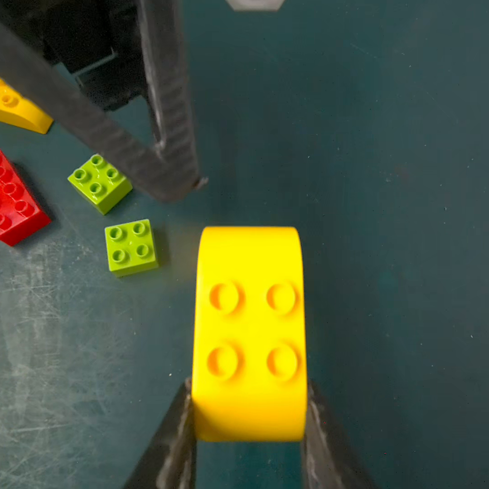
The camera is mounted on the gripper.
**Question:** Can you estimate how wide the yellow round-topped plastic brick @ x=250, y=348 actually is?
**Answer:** Best guess: 0.031 meters.

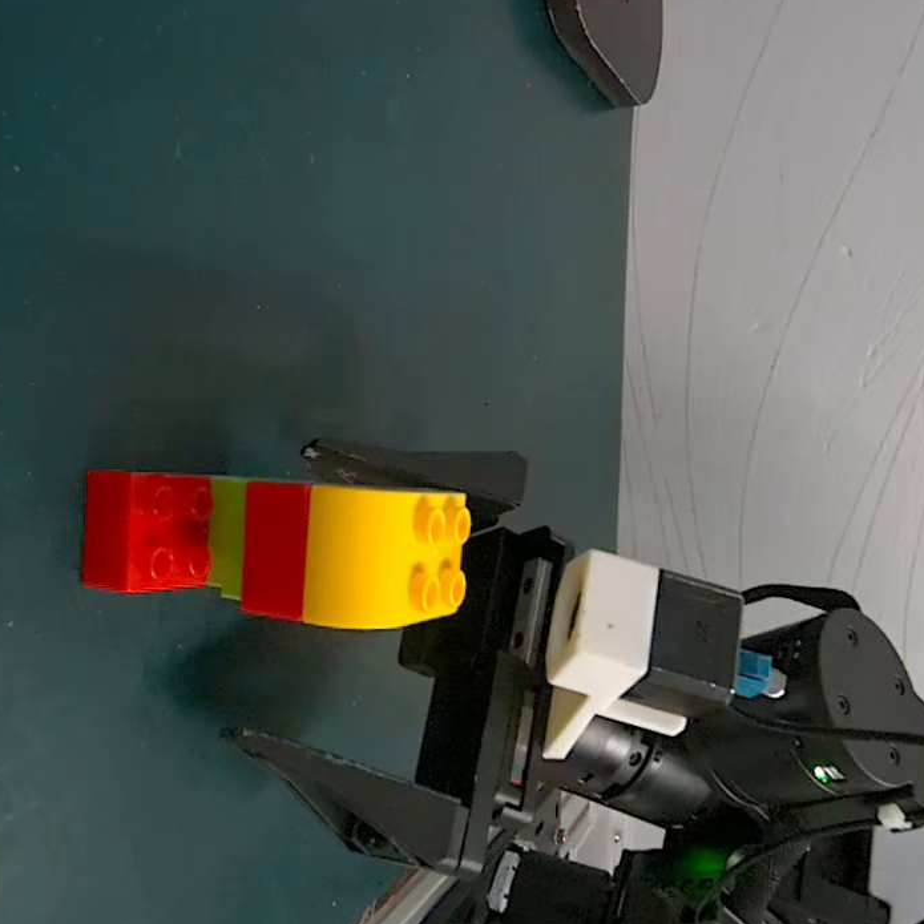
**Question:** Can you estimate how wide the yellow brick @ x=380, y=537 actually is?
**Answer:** Best guess: 0.031 meters.

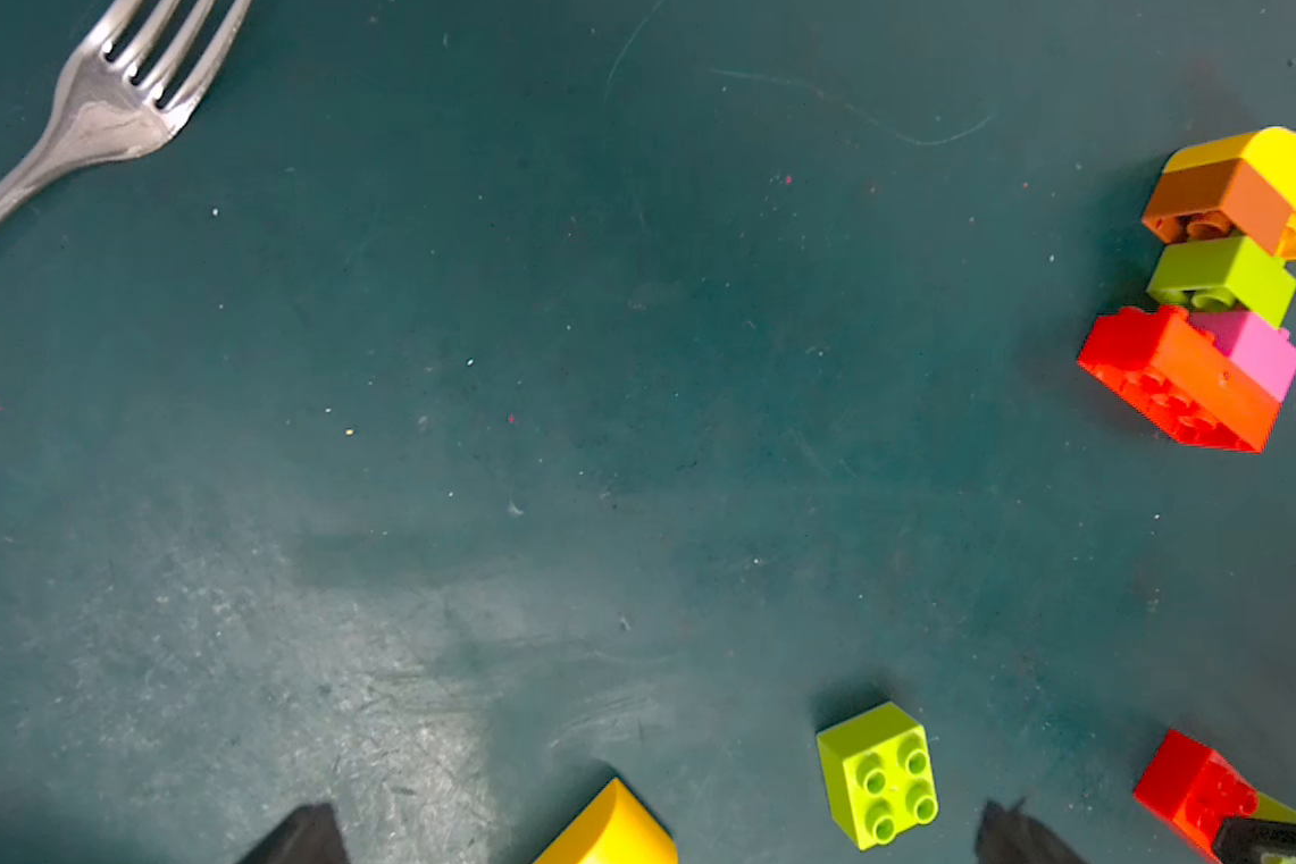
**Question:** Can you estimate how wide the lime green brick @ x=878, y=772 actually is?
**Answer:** Best guess: 0.036 meters.

